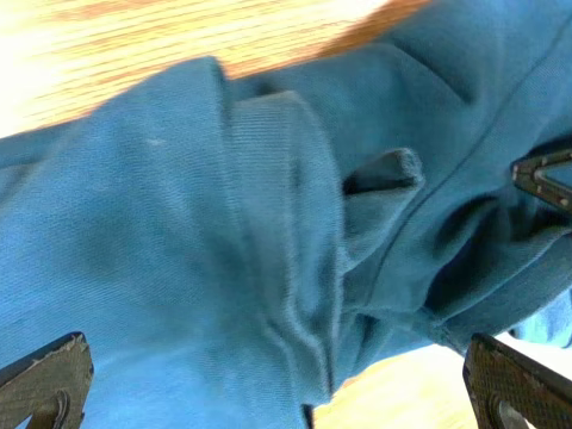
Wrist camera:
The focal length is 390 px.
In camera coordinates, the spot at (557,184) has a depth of 208 mm.
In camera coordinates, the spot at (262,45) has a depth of 180 mm.
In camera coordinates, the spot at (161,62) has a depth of 165 mm.
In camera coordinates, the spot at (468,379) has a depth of 95 mm.
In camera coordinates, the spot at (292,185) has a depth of 131 mm.
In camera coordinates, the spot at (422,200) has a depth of 203 mm.
